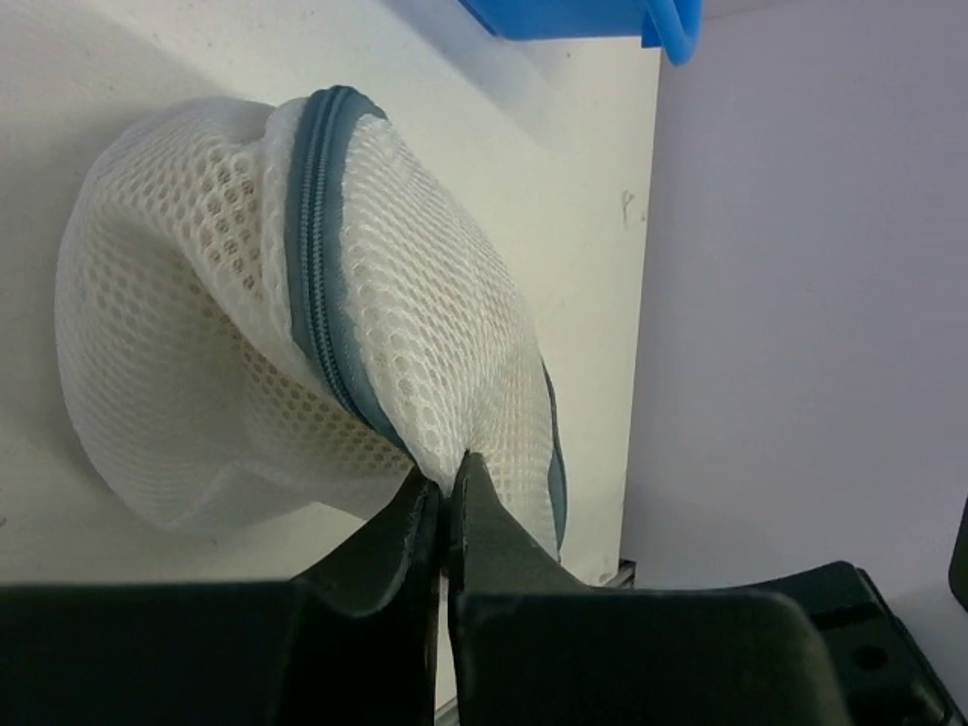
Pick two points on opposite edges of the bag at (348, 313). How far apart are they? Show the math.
True size ≈ 12.0 cm
Edge pixels: (57, 297), (529, 324)
Apparent size = √((529 − 57)² + (324 − 297)²) = 473 px
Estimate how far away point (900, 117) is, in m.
0.667
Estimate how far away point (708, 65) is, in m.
0.773
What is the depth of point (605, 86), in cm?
59.3
